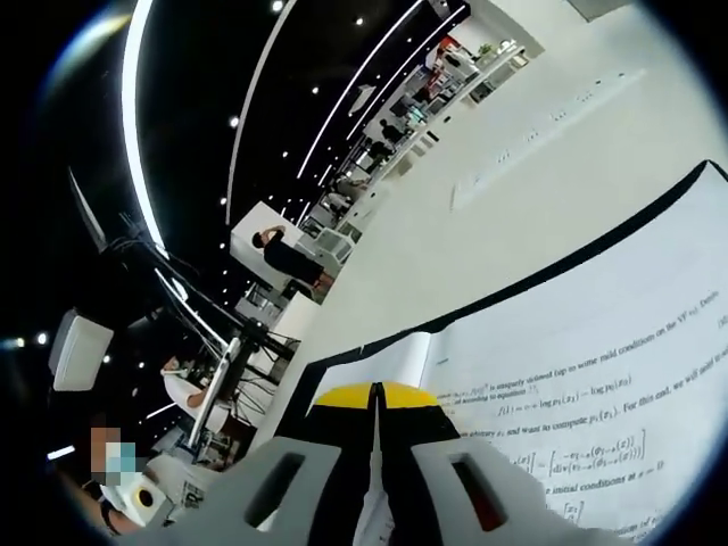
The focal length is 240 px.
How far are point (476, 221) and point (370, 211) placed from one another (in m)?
2.524

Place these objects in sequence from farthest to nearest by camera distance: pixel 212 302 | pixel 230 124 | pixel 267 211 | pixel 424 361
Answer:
pixel 267 211 → pixel 230 124 → pixel 212 302 → pixel 424 361

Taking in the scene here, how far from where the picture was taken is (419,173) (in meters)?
0.595

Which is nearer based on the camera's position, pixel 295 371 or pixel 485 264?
pixel 485 264

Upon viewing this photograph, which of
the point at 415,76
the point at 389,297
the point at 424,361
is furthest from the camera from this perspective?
the point at 415,76

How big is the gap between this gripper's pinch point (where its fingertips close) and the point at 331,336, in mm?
233

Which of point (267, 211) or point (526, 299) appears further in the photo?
point (267, 211)

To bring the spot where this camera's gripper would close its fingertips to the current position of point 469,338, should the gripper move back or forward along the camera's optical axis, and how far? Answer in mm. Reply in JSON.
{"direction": "back", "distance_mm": 25}

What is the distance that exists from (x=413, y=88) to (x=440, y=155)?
464.5 cm

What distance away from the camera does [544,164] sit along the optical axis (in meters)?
0.136

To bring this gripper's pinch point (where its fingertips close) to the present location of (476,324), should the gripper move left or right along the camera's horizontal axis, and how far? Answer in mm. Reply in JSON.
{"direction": "right", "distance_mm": 43}

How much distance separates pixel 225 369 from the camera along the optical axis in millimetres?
392

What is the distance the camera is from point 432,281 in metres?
0.193

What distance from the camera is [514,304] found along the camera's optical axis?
0.294 ft

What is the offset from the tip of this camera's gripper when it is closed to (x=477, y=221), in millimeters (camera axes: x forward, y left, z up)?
(60, -83, 110)

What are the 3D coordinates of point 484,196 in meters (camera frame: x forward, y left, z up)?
(0.200, -0.104, 0.078)

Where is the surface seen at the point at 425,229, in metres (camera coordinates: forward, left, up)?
(0.285, -0.064, 0.061)

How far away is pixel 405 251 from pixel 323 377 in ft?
0.595

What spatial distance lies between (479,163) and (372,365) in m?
0.268

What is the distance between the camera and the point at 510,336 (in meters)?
0.082

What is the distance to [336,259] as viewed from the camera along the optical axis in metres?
3.462

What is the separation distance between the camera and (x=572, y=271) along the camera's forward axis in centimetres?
7.2

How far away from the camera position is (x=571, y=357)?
54 millimetres

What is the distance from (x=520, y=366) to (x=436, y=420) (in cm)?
3.5

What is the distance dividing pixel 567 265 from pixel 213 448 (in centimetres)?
633.8

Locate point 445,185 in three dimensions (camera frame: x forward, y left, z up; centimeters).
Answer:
(32.5, -10.6, 13.7)

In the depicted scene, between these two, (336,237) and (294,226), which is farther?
(294,226)
